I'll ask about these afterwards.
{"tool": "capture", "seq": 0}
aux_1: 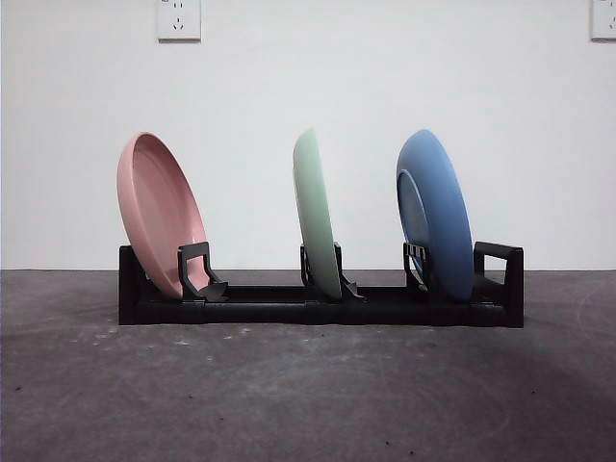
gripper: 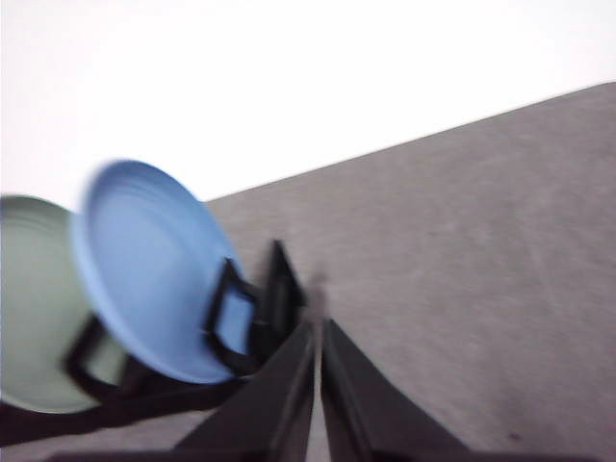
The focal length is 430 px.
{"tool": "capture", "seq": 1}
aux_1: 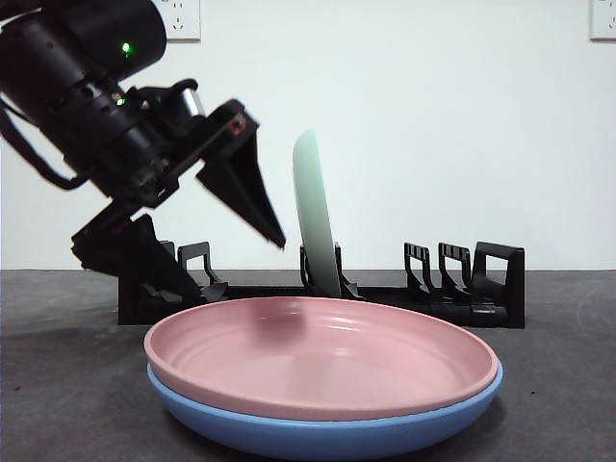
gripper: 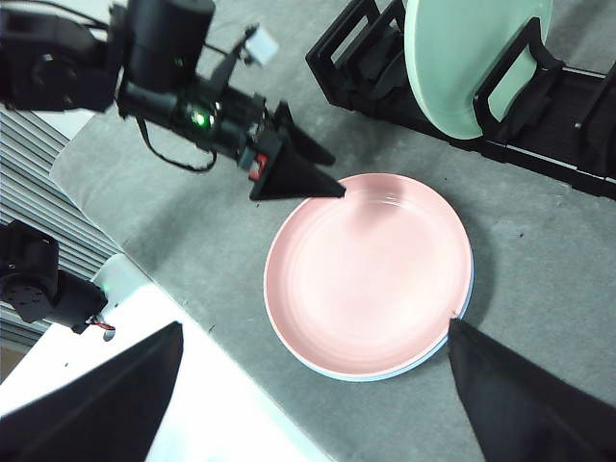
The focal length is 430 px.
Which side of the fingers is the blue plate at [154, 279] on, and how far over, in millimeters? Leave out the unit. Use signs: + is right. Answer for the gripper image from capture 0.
-134
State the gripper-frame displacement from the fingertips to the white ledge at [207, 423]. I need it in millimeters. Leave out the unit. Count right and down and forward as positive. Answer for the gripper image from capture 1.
-109, 267, 232
